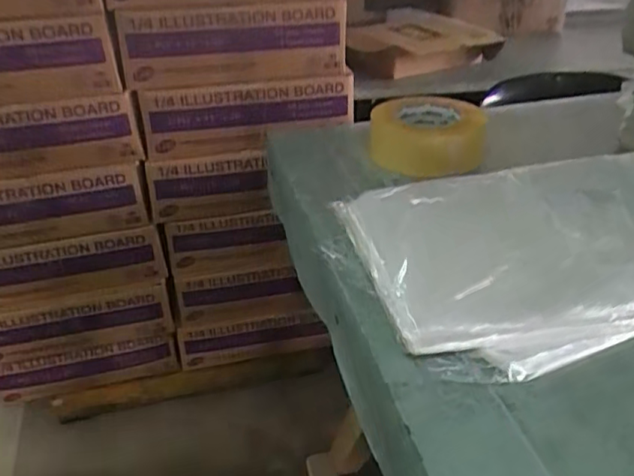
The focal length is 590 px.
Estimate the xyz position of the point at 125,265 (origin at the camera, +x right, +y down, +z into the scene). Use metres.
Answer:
(-0.415, 0.059, 1.278)

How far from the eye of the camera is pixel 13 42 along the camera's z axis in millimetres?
1220

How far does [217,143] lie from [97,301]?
43.4 centimetres

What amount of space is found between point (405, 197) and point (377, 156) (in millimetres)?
157

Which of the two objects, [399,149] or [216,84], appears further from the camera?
[216,84]

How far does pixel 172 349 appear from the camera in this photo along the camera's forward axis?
4.651ft

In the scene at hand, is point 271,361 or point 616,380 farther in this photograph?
point 271,361

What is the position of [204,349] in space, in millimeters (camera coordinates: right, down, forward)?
(-277, 274, 1447)

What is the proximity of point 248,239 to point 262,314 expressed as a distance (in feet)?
0.616

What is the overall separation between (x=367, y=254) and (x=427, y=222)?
0.242 feet

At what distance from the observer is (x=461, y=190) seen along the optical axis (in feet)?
1.989

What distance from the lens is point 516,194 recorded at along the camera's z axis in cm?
59.5

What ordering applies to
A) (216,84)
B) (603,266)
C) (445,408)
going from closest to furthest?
(445,408), (603,266), (216,84)

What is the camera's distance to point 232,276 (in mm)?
1369

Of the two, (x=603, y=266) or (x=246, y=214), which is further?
(x=246, y=214)

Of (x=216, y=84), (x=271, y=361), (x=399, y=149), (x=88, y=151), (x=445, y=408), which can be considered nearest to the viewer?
(x=445, y=408)

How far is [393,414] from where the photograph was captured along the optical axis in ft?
1.288

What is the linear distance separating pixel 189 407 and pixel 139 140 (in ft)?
2.428

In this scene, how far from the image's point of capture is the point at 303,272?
1.822 feet

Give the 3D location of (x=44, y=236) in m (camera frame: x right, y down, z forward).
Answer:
(-0.562, -0.004, 1.215)

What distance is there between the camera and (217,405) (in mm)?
1534

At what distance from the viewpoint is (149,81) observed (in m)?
1.264

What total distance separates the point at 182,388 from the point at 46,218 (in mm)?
584
